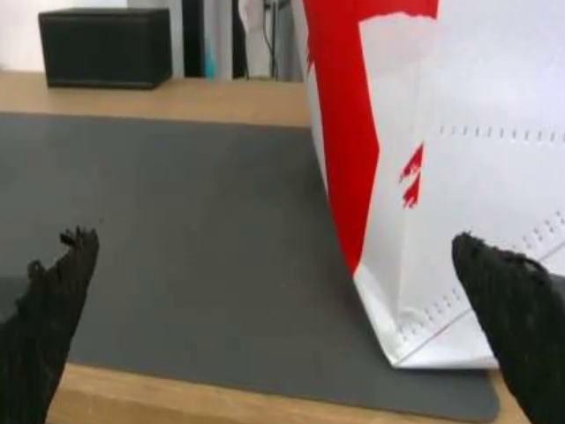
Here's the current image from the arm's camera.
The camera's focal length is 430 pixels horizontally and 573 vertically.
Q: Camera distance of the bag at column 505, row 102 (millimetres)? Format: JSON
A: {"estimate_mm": 203}
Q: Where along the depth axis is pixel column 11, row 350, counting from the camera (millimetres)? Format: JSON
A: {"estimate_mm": 79}
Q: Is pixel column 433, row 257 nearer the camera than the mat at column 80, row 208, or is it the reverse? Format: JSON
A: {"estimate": "pixel column 433, row 257"}
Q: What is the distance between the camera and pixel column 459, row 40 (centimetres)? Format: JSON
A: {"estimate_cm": 20.0}
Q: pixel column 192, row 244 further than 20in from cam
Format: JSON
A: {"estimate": false}
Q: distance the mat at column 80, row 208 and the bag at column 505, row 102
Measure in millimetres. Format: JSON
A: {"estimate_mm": 330}
